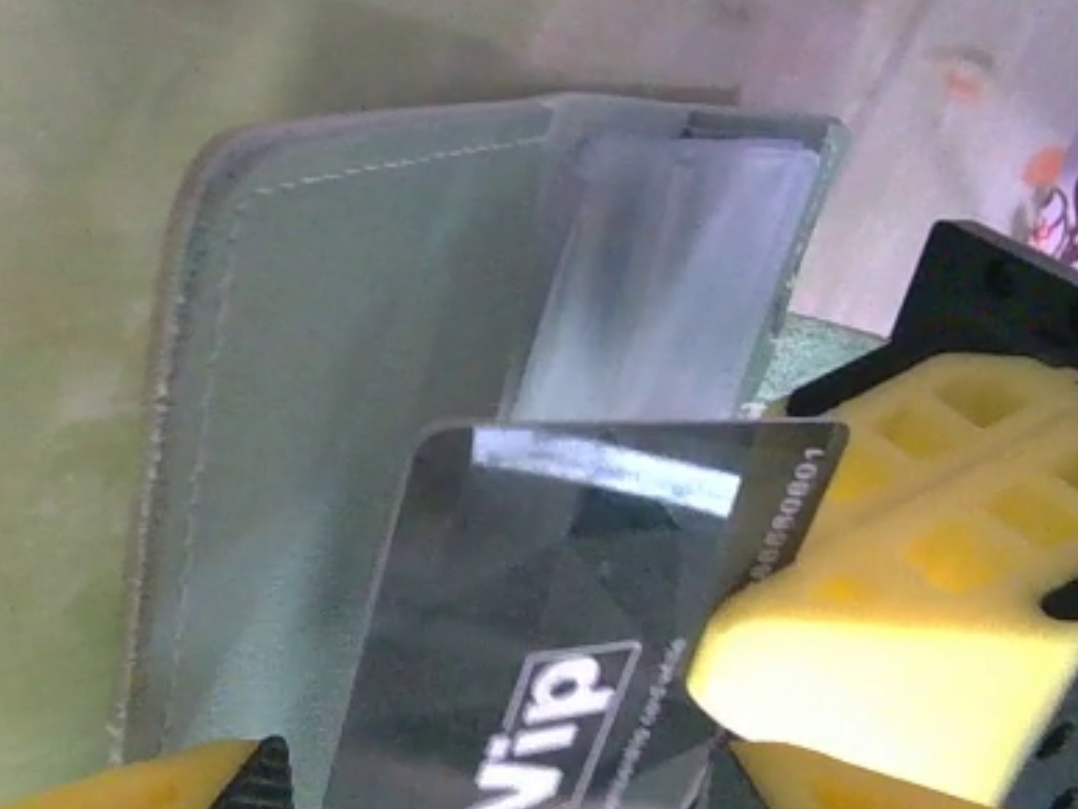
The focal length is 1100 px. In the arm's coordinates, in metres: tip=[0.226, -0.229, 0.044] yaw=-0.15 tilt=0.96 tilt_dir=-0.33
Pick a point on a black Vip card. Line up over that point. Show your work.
Black Vip card: at (554, 663)
Where the gripper would land: (218, 549)
Offset right in the image ≈ 0.017 m
Offset up in the image ≈ -0.014 m
Image right, in the arm's axes = (cos(yaw), sin(yaw)) = (cos(-0.15), sin(-0.15)) = (0.989, -0.149)
Image up, in the arm's axes = (-sin(yaw), cos(yaw)) = (0.149, 0.989)
Move = offset right × image right + offset up × image up = 0.017 × (0.989, -0.149) + (-0.014) × (0.149, 0.989) = (0.015, -0.016) m
Target = tip + move = (0.226, -0.229) + (0.015, -0.016) = (0.241, -0.245) m
Length of the move = √(0.015² + (-0.016)²) = 0.022 m
Already lined up (within 0.02 m)? 0.022 ≥ 0.02, so no
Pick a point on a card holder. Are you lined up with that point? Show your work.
Card holder: at (345, 357)
Where the gripper would land: (218, 549)
Offset right in the image ≈ 0.020 m
Offset up in the image ≈ 0.012 m
Image right, in the arm's axes = (cos(yaw), sin(yaw)) = (cos(-0.15), sin(-0.15)) = (0.989, -0.149)
Image up, in the arm's axes = (-sin(yaw), cos(yaw)) = (0.149, 0.989)
Move = offset right × image right + offset up × image up = 0.020 × (0.989, -0.149) + 0.012 × (0.149, 0.989) = (0.022, 0.009) m
Target = tip + move = (0.226, -0.229) + (0.022, 0.009) = (0.248, -0.220) m
Length of the move = √(0.022² + 0.009²) = 0.024 m
Lined up (within 0.02 m)? 0.024 ≥ 0.02, so no
